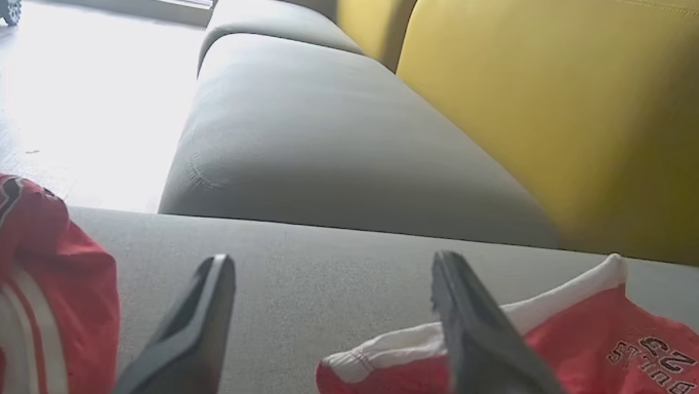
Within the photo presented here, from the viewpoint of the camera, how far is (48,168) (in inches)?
47.78

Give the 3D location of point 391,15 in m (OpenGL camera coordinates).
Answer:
(0.133, 0.591, -1.628)

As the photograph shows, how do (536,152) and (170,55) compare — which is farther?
(170,55)

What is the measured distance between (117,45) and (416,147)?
6.787 ft

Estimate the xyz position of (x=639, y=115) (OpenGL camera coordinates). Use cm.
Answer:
(38.0, 10.8, -66.9)

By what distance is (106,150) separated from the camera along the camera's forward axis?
4.495 feet

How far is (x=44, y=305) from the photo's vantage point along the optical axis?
0.271m

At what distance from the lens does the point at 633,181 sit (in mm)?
688

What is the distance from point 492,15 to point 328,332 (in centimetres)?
92.2

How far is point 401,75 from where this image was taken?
1519 millimetres

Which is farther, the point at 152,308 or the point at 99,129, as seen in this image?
the point at 99,129

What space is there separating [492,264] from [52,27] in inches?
105.84

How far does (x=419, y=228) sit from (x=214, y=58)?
0.752 meters

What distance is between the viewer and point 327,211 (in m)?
0.659

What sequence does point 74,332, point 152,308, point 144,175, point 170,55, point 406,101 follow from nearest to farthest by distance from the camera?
1. point 74,332
2. point 152,308
3. point 406,101
4. point 144,175
5. point 170,55

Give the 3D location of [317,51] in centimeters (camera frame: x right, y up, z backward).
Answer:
(-9.0, 39.9, -136.7)

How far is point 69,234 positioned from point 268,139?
416 millimetres

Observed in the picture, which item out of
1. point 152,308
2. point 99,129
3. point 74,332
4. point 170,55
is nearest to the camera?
point 74,332

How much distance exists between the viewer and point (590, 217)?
2.408 ft

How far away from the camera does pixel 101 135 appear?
1.449m

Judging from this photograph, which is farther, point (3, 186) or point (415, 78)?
point (415, 78)

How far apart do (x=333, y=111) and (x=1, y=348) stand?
68.8 cm

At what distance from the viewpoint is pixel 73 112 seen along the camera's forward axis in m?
1.556
